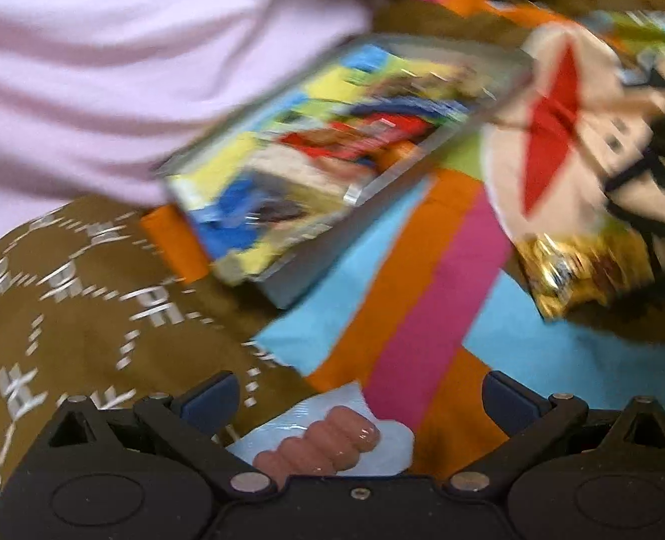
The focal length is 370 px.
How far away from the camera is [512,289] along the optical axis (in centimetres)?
21.5

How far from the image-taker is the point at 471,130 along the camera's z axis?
0.919 feet

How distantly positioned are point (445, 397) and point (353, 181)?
0.521 ft

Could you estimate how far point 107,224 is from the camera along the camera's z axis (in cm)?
26.5

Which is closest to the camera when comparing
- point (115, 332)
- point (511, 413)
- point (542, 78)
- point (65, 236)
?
point (511, 413)

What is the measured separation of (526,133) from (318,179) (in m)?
0.189

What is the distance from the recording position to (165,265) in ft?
0.843

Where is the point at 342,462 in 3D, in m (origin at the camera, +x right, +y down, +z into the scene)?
(0.003, 0.088, 0.156)

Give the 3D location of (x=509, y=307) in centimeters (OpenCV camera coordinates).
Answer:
(10.6, 2.2, 20.9)

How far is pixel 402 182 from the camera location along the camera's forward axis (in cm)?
26.0

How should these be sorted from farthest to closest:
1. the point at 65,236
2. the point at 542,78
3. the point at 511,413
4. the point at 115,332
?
the point at 542,78 → the point at 65,236 → the point at 115,332 → the point at 511,413

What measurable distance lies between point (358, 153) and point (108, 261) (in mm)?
198

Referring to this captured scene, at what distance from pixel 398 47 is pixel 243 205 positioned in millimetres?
311

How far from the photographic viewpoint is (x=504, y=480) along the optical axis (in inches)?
2.11

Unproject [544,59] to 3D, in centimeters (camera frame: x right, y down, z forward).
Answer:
(23.1, -24.0, 32.3)

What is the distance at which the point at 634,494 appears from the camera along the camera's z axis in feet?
0.127

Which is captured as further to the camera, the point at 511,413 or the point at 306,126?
the point at 306,126

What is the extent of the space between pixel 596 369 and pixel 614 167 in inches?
7.31

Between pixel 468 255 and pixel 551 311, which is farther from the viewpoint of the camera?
pixel 468 255

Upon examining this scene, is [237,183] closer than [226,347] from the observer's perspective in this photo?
No

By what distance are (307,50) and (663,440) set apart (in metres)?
0.523

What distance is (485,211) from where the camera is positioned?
251 millimetres

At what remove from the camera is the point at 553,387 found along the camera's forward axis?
0.175m
